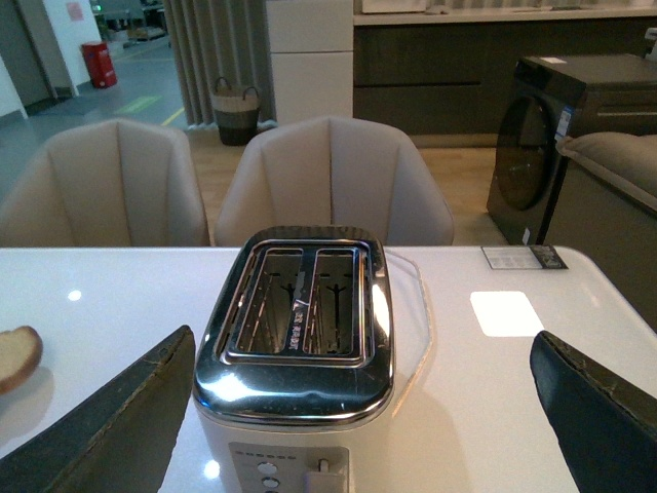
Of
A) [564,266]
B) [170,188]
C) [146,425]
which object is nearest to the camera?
[146,425]

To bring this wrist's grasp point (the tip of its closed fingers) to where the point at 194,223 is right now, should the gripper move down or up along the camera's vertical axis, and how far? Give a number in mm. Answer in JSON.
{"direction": "up", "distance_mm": 82}

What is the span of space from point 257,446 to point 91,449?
0.787ft

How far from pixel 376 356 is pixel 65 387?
436 mm

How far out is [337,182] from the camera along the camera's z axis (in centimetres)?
93.7

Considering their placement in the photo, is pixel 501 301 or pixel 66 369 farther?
pixel 501 301

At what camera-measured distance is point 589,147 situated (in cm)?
142.3

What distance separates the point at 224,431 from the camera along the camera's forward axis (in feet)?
0.911

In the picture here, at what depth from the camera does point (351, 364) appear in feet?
0.958

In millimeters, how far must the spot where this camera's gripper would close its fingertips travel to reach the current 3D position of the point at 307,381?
193

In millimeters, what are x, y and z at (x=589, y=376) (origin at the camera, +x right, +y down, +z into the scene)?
(52, 25, 81)

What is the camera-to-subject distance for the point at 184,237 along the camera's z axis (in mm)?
899

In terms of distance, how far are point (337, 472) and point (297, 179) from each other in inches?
27.55

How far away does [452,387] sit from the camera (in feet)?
1.657

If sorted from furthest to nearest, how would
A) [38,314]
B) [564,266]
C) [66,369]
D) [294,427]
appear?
[564,266] > [38,314] > [66,369] > [294,427]

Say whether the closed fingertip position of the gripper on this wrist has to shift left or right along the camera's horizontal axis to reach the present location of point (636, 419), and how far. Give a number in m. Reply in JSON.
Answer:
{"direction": "right", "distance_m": 0.046}

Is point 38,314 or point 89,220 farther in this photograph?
point 89,220

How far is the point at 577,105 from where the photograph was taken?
1.509 meters

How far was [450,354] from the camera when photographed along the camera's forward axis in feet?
1.801

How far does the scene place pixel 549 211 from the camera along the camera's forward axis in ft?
5.675

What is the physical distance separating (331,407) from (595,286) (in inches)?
23.68

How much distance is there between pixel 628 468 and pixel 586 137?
5.630 feet

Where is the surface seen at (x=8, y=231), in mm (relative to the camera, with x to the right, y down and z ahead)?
(-679, -41, 859)

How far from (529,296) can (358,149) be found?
1.547 ft

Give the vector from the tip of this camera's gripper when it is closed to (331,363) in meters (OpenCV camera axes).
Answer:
(-0.006, 0.058, 0.193)

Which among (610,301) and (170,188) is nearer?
(610,301)

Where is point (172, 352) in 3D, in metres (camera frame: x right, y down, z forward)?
(-0.033, 0.022, 0.087)
